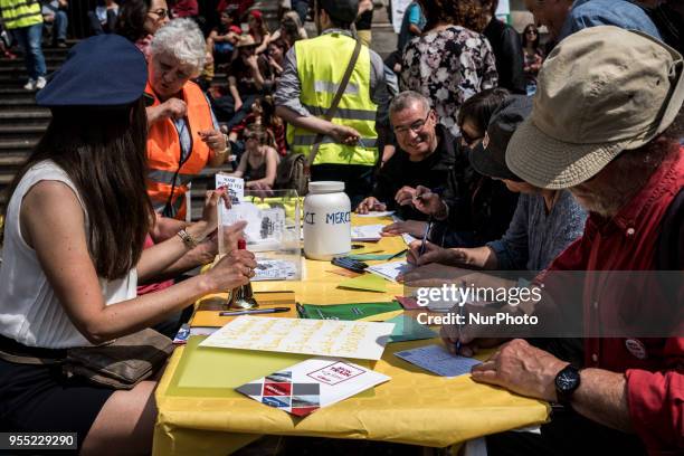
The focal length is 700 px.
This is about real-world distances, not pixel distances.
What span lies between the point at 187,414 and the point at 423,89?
3.29 metres

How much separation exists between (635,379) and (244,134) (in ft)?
23.6

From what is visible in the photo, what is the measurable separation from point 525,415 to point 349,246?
1570 millimetres

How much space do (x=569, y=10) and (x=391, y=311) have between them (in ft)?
6.38

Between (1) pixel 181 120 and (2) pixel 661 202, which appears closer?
(2) pixel 661 202

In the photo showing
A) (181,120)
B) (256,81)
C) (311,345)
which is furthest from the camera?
(256,81)

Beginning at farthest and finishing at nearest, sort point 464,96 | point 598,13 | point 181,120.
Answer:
point 464,96 > point 181,120 > point 598,13

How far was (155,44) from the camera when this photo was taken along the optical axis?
346cm

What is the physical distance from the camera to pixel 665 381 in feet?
4.42

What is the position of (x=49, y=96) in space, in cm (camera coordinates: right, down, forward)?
(-80, -36, 191)

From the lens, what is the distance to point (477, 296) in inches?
83.4

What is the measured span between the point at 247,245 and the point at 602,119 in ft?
5.03

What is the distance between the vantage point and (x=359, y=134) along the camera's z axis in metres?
4.46

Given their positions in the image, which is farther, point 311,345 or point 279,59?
point 279,59

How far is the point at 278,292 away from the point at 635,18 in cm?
177

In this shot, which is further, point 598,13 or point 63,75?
point 598,13

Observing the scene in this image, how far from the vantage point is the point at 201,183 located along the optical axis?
7.86m

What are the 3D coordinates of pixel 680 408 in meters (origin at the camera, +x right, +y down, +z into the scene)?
(0.64, 0.34, 1.31)

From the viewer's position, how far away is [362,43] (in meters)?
4.53

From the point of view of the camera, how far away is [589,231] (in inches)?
72.1

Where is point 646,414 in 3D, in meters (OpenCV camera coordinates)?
(0.59, 0.36, 1.35)

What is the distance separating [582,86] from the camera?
146 centimetres

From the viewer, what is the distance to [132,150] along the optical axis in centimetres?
205
